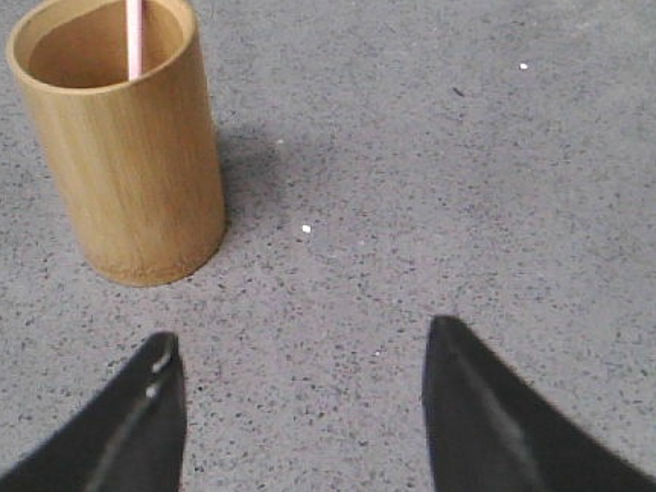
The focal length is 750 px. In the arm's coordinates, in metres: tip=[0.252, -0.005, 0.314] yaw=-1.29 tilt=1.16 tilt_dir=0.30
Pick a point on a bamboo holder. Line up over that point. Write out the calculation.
Bamboo holder: at (128, 146)
Spot straight below the gripper: below the image
Error right in the image ~ -0.081 m
Error up in the image ~ 0.171 m
Image right, in the arm's axes = (cos(yaw), sin(yaw)) = (cos(-1.29), sin(-1.29)) = (0.277, -0.961)
Image up, in the arm's axes = (-sin(yaw), cos(yaw)) = (0.961, 0.277)
Move = error right * image right + error up * image up = -0.081 * (0.277, -0.961) + 0.171 * (0.961, 0.277) = (0.142, 0.125) m
New position = tip + move = (0.252, -0.005) + (0.142, 0.125) = (0.394, 0.120) m
Distance to move = sqrt(0.142**2 + 0.125**2) = 0.189 m
Lined up before the move (within 0.02 m)? 0.189 >= 0.02, so no
